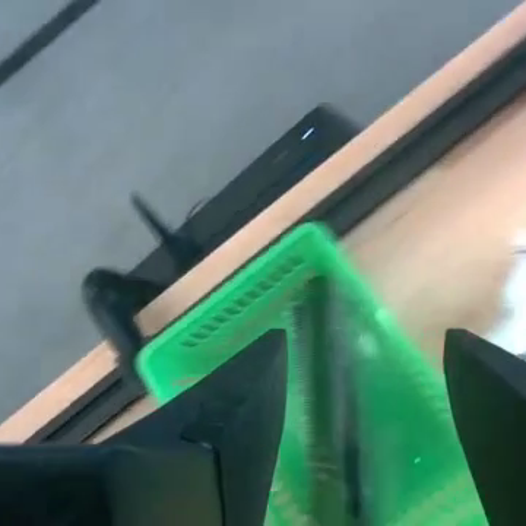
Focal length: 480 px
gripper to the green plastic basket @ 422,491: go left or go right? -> Right
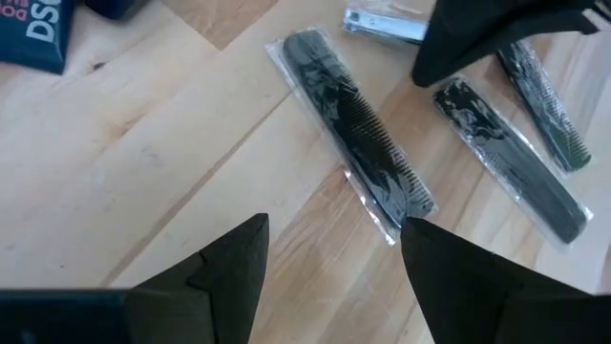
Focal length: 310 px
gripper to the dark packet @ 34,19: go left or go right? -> Left
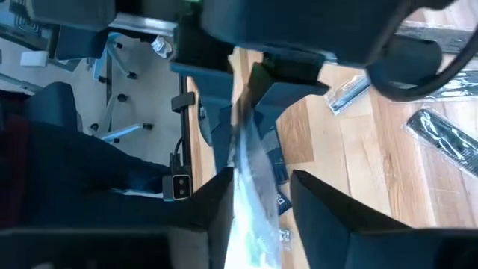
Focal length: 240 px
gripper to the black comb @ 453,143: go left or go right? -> Right
